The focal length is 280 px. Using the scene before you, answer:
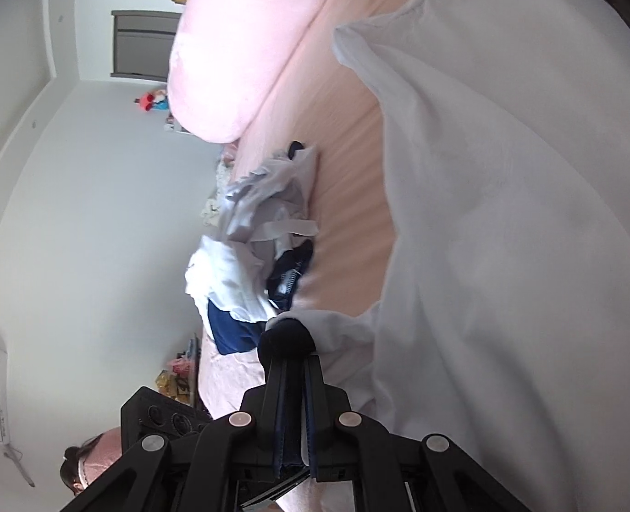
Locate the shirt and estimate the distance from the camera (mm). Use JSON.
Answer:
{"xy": [503, 245], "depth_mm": 80}

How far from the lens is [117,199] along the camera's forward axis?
1842 mm

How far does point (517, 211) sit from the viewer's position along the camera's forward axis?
0.256 ft

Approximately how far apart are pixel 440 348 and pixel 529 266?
44mm

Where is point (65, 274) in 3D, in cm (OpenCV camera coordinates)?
(-183.5, 7.1, 148.6)

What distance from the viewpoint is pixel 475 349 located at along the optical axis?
76 mm

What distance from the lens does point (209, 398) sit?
62.3cm

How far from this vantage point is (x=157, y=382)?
1.61 metres

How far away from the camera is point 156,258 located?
6.172 feet

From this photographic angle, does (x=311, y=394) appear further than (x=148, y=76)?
No

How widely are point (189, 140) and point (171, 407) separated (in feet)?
8.75

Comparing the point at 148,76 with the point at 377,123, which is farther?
the point at 148,76

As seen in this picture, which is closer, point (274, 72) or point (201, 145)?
point (274, 72)

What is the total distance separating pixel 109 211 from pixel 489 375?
2.42 metres

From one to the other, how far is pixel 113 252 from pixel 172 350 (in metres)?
0.88

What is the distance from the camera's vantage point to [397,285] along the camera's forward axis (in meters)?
0.12

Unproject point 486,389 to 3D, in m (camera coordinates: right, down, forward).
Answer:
(0.053, 0.038, 0.067)

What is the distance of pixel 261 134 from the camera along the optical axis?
0.74 meters
